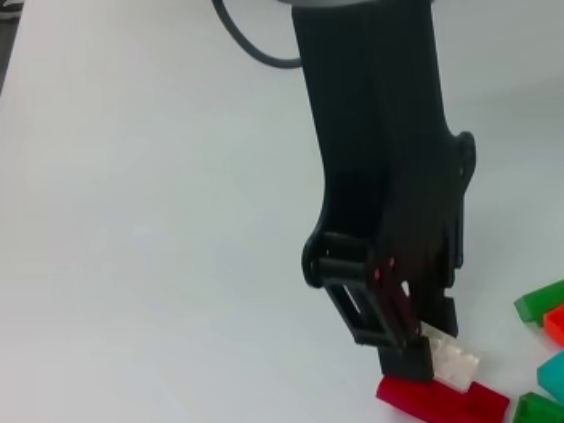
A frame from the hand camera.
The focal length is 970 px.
The direct distance between the block at (441, 407) and pixel (210, 202) works out to 18.3 cm.
The nearer to the camera, of pixel (104, 125) and pixel (12, 422), is pixel (12, 422).
Going straight from pixel (12, 422) to pixel (104, 125) covers 20.2 cm.
Of pixel (500, 141) and the block at (441, 407), the one with the larger depth is pixel (500, 141).
